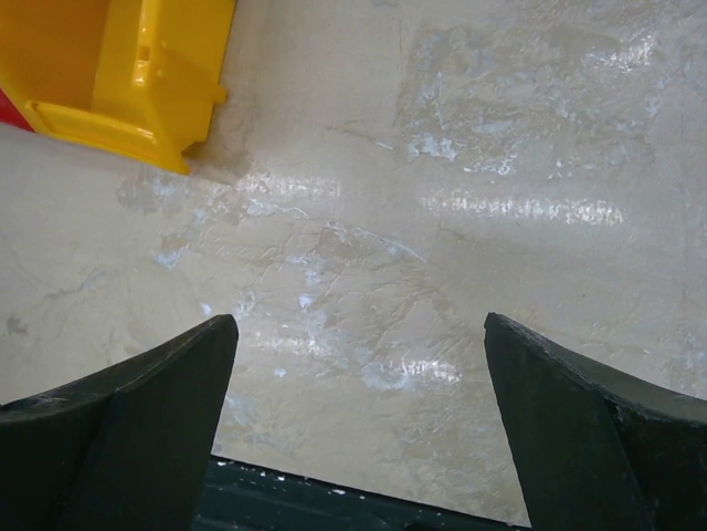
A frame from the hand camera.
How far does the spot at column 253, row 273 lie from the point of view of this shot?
I'd say 29.8 centimetres.
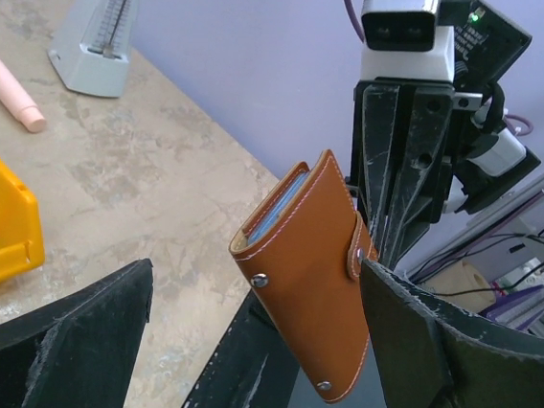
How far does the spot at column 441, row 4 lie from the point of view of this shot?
I'd say 20.5 centimetres.
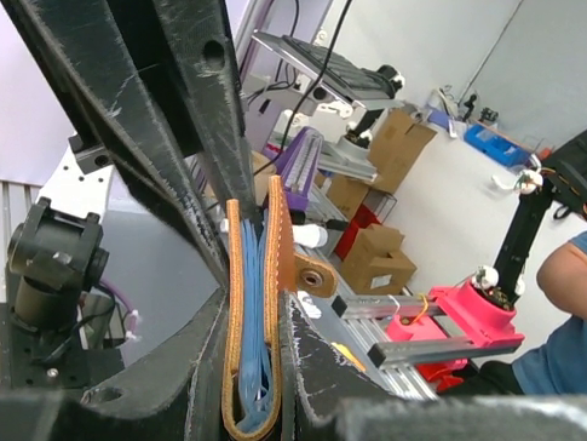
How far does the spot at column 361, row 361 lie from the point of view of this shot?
I'd say 72.1 centimetres.
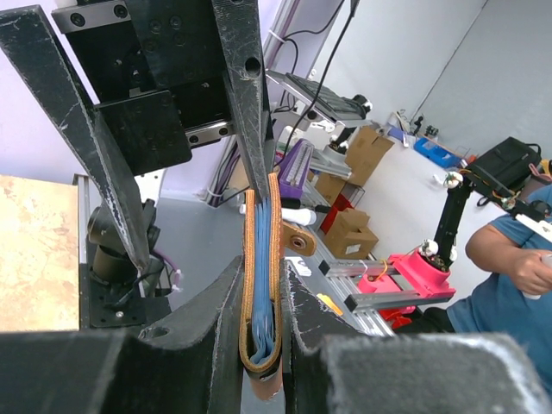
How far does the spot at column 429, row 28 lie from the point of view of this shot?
I'd say 251.6 centimetres.
